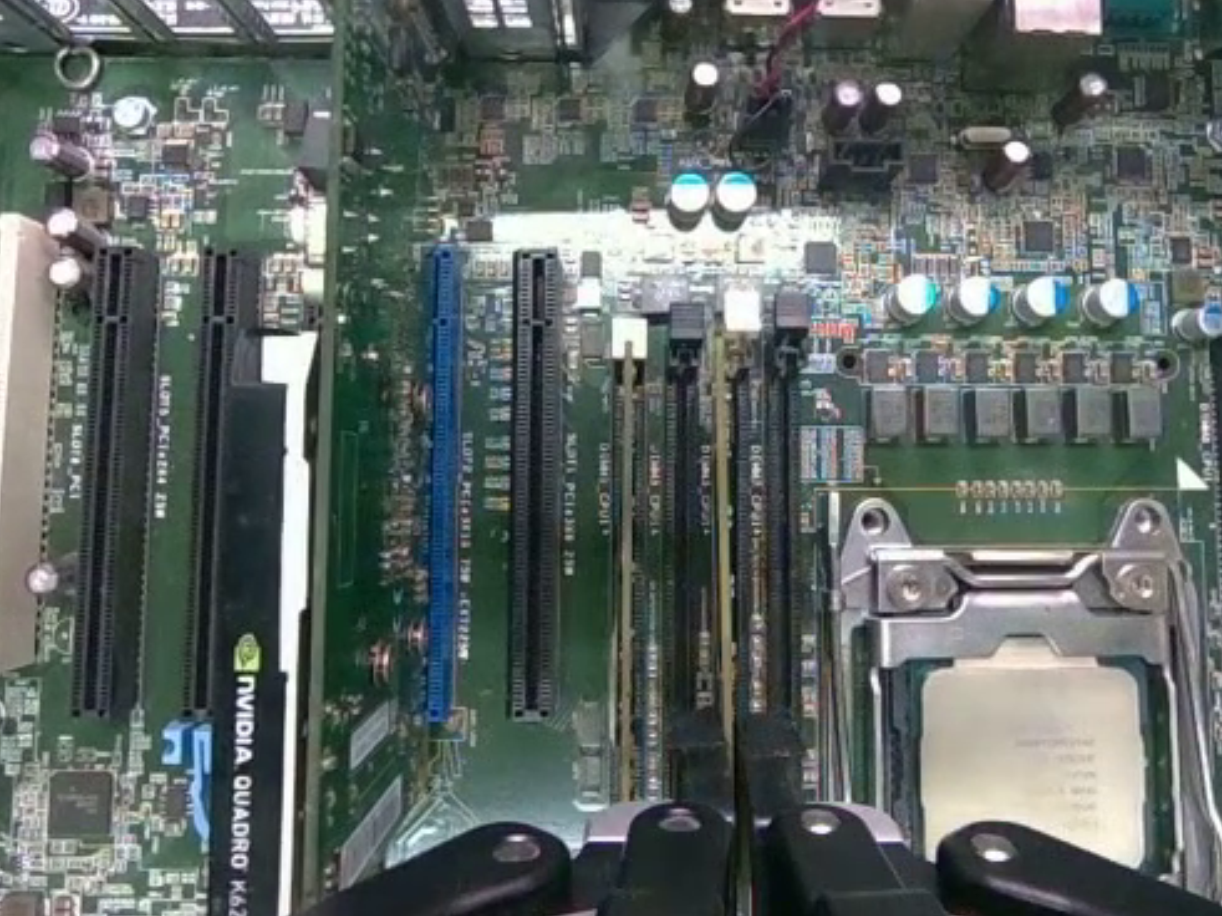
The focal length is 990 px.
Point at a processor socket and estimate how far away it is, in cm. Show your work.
Location: (1029, 725)
Opposite edges: (842, 696), (1206, 699)
Apparent span = sqrt((1206 - 842)^2 + (699 - 696)^2) = 364 px
Physical span ≈ 7.2 cm
Distance from the camera = focal length * physical span / apparent span = 990 * 7.2 / 364 = 19.6 cm
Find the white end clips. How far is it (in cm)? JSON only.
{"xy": [745, 309], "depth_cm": 18.4}
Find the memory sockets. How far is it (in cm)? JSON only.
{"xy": [678, 536], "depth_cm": 19.4}
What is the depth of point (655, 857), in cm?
10.8
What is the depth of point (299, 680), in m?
0.125
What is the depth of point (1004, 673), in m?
0.190
